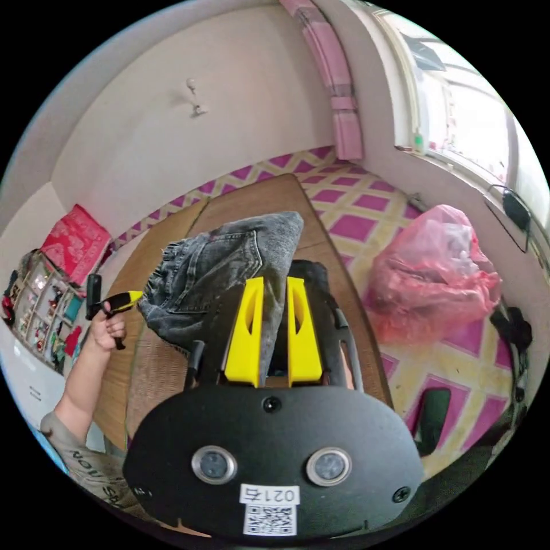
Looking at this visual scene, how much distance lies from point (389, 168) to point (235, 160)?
136.9cm

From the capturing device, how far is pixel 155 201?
4.921 feet

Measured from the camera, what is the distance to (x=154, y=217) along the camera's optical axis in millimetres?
1648

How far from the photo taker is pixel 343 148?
105.4cm

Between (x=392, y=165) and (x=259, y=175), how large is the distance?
4.025 ft

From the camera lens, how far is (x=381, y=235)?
0.62 m

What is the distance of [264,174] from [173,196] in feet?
3.52

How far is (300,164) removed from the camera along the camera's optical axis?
141.0cm

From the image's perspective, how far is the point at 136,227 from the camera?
1.68m

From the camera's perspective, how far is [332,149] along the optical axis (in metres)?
1.29

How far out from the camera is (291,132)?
1171 mm

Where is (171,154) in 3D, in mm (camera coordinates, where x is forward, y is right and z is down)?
(1161, -1096, -1280)

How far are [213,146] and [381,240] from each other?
5.435 ft

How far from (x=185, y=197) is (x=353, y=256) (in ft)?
6.03

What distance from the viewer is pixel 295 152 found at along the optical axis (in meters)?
1.32

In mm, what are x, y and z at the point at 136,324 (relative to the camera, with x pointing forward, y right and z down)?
(656, -751, 242)

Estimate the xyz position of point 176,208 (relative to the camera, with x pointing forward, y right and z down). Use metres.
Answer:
(1.621, -1.200, -0.834)
